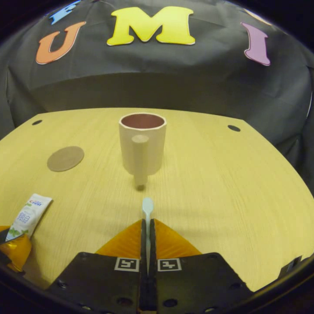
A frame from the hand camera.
If I'm looking through this camera, how far away is the round wooden desktop seen at (219, 183)? Give it in cm. Reply in plain English.
The z-distance from the camera to the round wooden desktop seen at (219, 183) is 25.1 cm.
For this photo, is the point at (123, 269) or the beige cup seen at (142, 142) closer to the camera? Reply in plain English.
Measured from the camera, the closer of the point at (123, 269) and the beige cup seen at (142, 142) is the point at (123, 269).
Can you tell me whether the point at (67, 199) or the point at (78, 230) is closer to the camera? Reply in plain English.
From the camera's viewpoint, the closer of the point at (67, 199) and the point at (78, 230) is the point at (78, 230).
Please determine how far apart the round wooden desktop seen at (219, 183) and the beige cup seen at (142, 142) are. Give it in cm. Reply in plain English.
The direct distance between the round wooden desktop seen at (219, 183) and the beige cup seen at (142, 142) works out to 17.5 cm.
Quick one: depth of the point at (176, 244)? Give it in cm. Reply in plain English.
In this image, the depth of the point at (176, 244) is roughly 9.1 cm.
Where along the depth axis is the point at (118, 68), counting from the camera? Give it in cm. Reply in plain English.
As far as I can tell, the point at (118, 68) is 46.4 cm from the camera.
Tell me the distance from the camera to the point at (97, 139). Give it in cm. Reply in plain English.
The point at (97, 139) appears at a camera distance of 35.3 cm.
Please determine how far apart the point at (118, 68) and the point at (176, 244) are. Give it in cm. Reply in plain English.
The direct distance between the point at (118, 68) and the point at (176, 244) works out to 63.4 cm.
